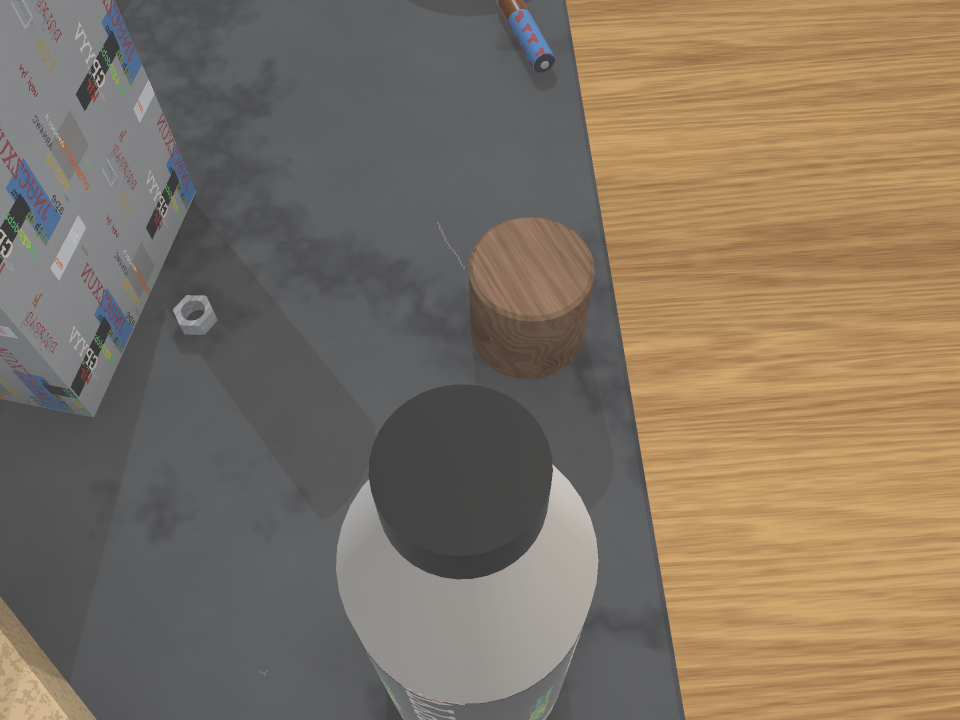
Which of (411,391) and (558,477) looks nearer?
(558,477)

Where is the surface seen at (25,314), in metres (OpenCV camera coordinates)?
(-0.134, -0.013, 0.279)

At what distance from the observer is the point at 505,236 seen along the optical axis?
12.39 inches

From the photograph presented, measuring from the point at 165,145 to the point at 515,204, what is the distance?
0.436 feet

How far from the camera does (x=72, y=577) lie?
303 millimetres

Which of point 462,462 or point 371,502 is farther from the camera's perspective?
point 371,502

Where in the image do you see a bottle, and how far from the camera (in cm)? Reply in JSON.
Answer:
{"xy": [467, 560], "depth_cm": 14.9}

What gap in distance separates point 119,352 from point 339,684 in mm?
143

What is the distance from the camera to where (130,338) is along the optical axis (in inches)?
13.63

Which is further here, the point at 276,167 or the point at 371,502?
the point at 276,167

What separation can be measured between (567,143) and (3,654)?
27.1 cm

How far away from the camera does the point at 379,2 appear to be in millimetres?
431

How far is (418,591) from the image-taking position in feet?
0.55

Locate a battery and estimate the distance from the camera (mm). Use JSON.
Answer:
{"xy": [527, 34], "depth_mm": 406}

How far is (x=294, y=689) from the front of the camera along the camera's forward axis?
0.29 meters

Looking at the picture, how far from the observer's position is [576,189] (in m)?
0.38

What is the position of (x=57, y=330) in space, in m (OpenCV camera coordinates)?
(-0.133, -0.009, 0.298)

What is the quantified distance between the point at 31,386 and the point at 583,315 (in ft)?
0.61

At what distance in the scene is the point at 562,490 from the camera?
18.9 centimetres
